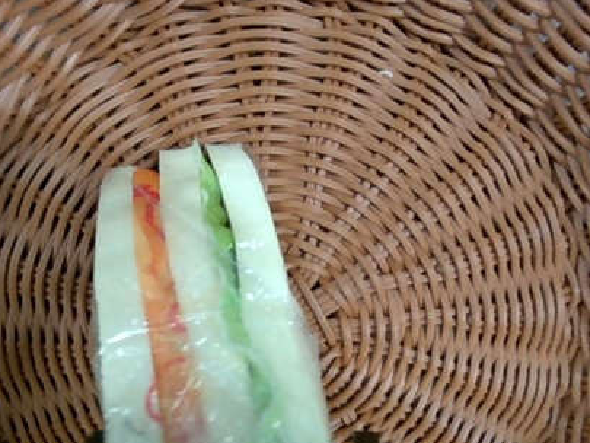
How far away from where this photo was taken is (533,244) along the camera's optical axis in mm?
195

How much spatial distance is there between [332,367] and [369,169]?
70 millimetres

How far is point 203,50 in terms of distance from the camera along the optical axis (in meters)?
0.19

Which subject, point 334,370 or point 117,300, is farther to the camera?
point 334,370

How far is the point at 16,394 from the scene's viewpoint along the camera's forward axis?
195mm

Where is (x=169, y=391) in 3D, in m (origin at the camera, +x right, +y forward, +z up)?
(-0.028, 0.124, -0.038)

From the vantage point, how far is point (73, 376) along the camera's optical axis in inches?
7.60

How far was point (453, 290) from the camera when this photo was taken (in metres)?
0.19

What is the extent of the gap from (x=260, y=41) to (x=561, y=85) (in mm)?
97

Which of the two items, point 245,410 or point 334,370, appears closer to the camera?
point 245,410

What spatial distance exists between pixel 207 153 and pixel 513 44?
10.1 centimetres

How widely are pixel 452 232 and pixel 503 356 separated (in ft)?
0.15

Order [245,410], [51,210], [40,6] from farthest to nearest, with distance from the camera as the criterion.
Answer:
1. [51,210]
2. [40,6]
3. [245,410]

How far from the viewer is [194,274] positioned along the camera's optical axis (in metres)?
0.14

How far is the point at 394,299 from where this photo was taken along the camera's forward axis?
0.642 ft

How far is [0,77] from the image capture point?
17.7cm

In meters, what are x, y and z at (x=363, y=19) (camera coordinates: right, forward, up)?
(0.023, 0.197, 0.067)

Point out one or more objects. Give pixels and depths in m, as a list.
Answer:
- sandwich (211, 400): 0.123 m
